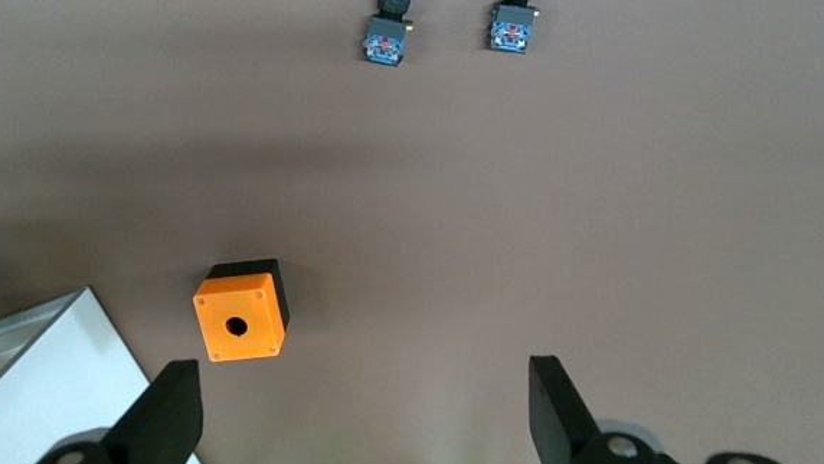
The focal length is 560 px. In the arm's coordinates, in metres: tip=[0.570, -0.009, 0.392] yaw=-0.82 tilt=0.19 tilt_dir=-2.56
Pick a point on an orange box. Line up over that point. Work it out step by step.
Orange box: at (241, 301)
Where the gripper would land: (399, 102)
Error right in the picture ≈ -0.155 m
Error up in the picture ≈ -0.182 m
Picture right, in the arm's axes = (cos(yaw), sin(yaw)) = (cos(-0.82), sin(-0.82)) = (0.682, -0.731)
Picture up, in the arm's axes = (-sin(yaw), cos(yaw)) = (0.731, 0.682)
Move = error right × picture right + error up × picture up = -0.155 × (0.682, -0.731) + (-0.182) × (0.731, 0.682) = (-0.239, -0.011) m
Goal = tip + move = (0.570, -0.009) + (-0.239, -0.011) = (0.331, -0.020) m
Length of the move = √((-0.239)² + (-0.011)²) = 0.239 m
Lined up already (within 0.02 m)? 0.239 ≥ 0.02, so no
